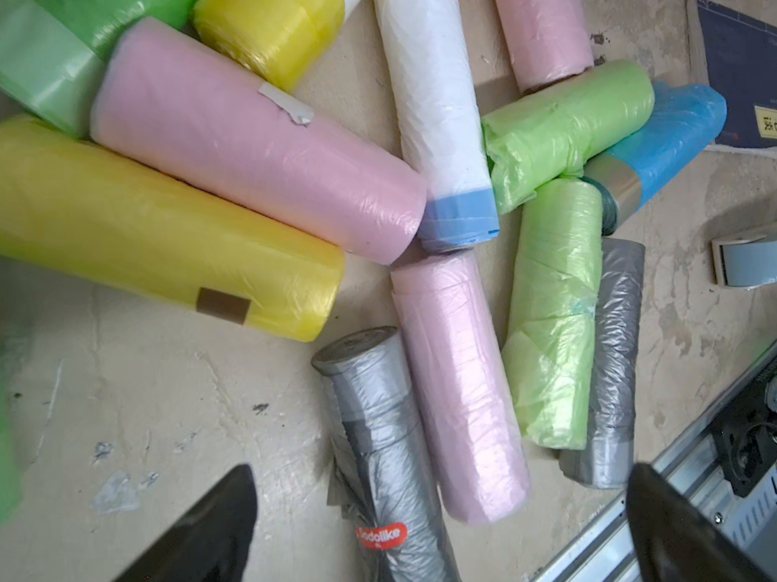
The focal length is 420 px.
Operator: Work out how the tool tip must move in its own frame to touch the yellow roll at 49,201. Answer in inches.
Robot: 5.1 in to the left, 1.5 in up and 2.6 in forward
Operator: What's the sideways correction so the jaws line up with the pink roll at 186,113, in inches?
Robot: 3.8 in to the left
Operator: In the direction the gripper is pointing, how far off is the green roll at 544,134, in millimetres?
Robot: 170 mm
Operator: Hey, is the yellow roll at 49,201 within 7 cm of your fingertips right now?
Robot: No
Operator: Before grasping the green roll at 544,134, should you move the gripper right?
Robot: Yes
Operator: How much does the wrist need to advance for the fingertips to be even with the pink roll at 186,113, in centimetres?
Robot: 9.8 cm
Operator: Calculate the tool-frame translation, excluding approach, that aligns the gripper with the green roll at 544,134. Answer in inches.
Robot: 2.2 in to the right and 1.3 in up
